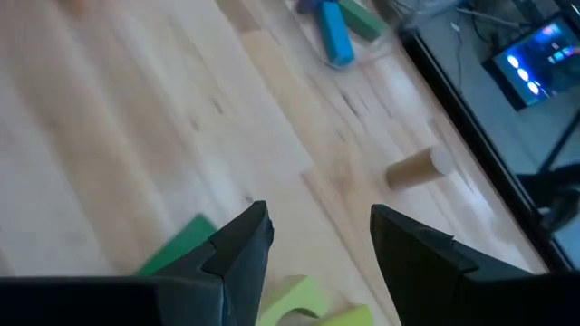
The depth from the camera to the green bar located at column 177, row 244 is 7.6 inches.
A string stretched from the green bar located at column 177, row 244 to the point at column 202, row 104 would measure 4.6 inches.
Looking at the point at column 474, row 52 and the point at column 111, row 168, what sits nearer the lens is the point at column 111, row 168.
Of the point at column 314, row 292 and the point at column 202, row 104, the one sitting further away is the point at column 202, row 104.
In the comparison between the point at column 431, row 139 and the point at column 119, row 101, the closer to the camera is the point at column 119, row 101.
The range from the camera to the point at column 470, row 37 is 92.1 inches.
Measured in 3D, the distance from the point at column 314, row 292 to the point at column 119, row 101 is 7.9 inches.
